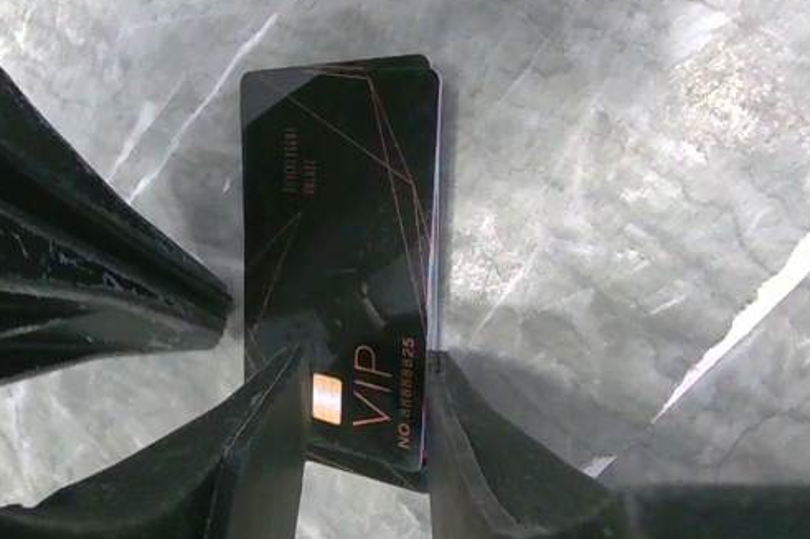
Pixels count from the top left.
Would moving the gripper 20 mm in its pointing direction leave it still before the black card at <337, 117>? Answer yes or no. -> Yes
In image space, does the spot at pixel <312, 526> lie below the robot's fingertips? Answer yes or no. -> Yes
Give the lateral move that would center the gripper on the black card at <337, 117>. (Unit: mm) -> left by 7
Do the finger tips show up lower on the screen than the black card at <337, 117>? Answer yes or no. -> Yes
